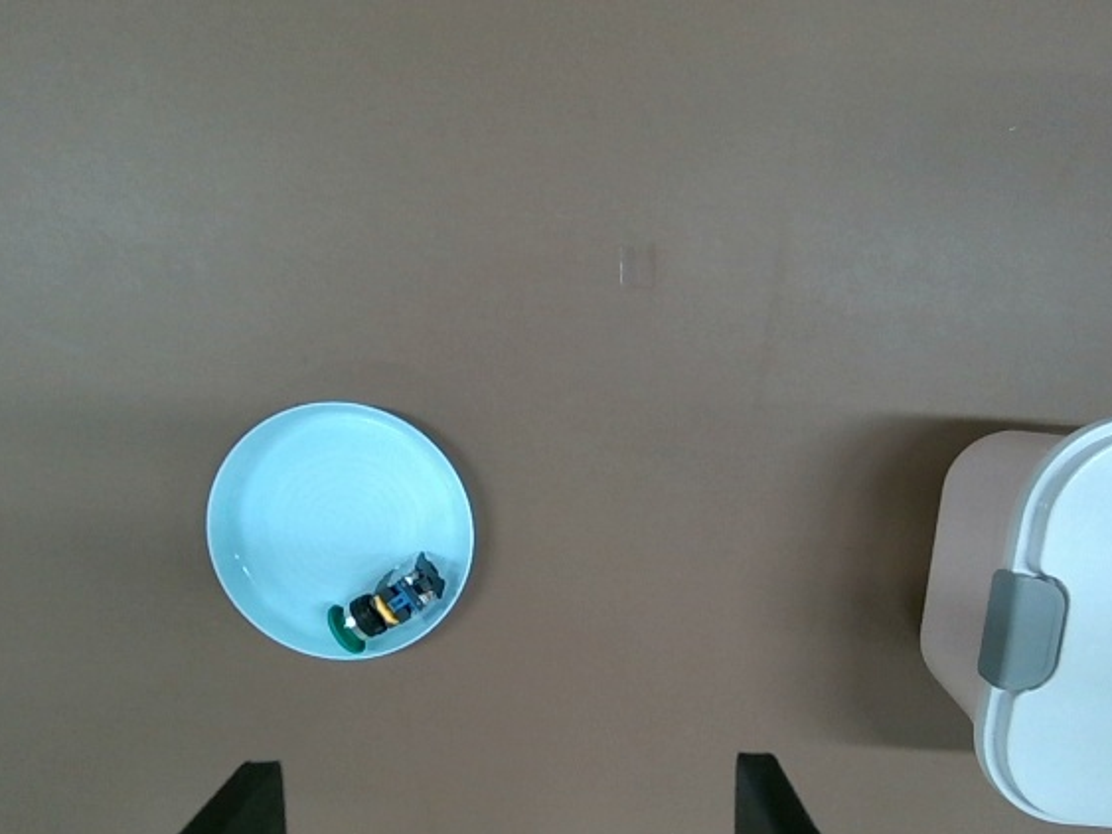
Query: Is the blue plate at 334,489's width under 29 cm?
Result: yes
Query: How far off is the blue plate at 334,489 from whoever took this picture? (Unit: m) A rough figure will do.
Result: 0.54
